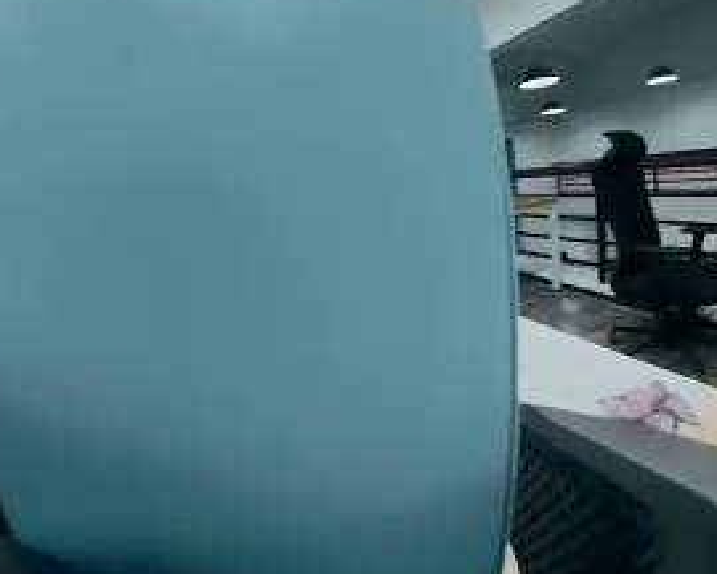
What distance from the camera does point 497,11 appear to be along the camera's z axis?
2.93m

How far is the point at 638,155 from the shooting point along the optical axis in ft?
5.97

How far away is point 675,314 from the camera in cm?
204.3

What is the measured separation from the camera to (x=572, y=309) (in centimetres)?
270.3

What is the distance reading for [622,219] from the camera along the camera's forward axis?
1.78m

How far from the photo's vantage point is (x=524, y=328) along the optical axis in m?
0.73

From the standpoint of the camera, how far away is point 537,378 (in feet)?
1.82

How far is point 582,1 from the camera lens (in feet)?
7.13

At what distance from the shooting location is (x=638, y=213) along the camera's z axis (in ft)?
6.03
